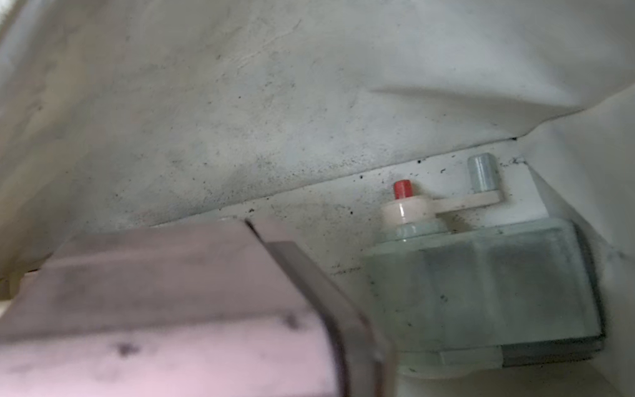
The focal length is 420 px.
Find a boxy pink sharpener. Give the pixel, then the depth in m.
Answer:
(145, 377), 0.048 m

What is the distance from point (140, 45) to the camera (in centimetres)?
13.0

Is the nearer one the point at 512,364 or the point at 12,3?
the point at 12,3

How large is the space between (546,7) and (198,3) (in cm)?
8.7

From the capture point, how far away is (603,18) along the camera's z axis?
11.8 centimetres

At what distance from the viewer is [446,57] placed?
15.8 cm

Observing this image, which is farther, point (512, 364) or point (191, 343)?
point (512, 364)

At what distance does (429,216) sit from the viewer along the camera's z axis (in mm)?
236

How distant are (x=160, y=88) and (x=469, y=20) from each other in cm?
10.2

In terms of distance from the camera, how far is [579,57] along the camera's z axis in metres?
0.138

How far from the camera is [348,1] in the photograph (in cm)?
14.2

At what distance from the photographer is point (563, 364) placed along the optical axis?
0.737ft

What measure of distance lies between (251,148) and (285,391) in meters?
0.172

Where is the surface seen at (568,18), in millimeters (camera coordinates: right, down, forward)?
(54, -38, 122)

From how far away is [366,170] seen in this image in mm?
248

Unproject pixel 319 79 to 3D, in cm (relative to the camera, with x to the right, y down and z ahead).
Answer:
(-0.1, -4.5, 18.4)

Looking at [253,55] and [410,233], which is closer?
[253,55]
